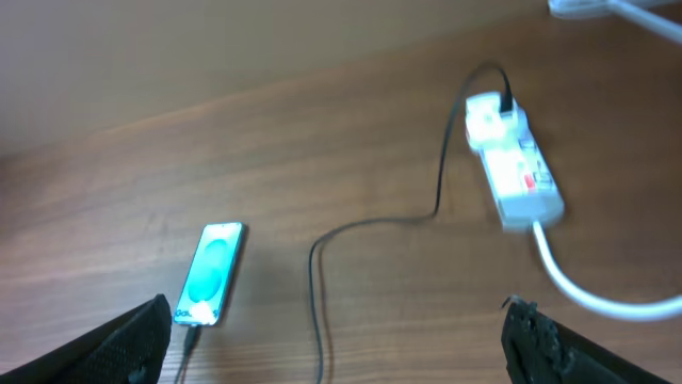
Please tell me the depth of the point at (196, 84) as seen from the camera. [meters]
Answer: 0.718 meters.
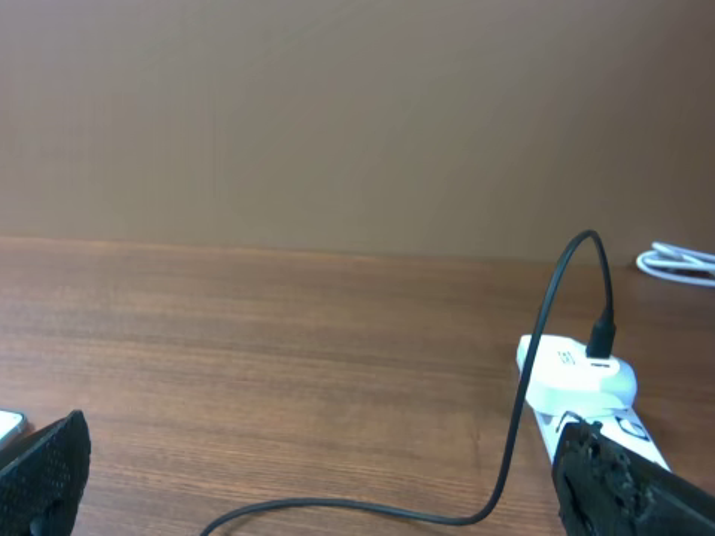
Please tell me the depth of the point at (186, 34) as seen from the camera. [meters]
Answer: 0.541 meters.
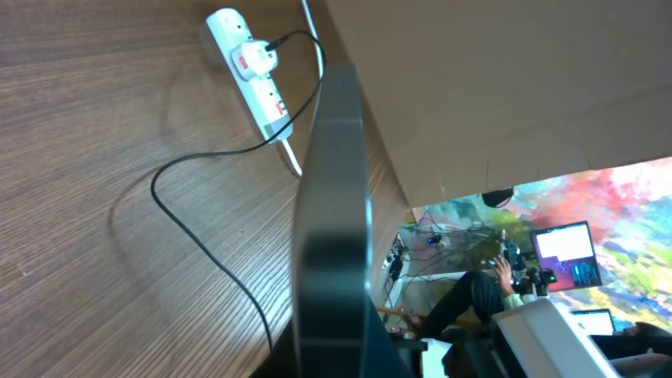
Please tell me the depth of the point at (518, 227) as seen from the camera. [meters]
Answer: 2.312 meters.
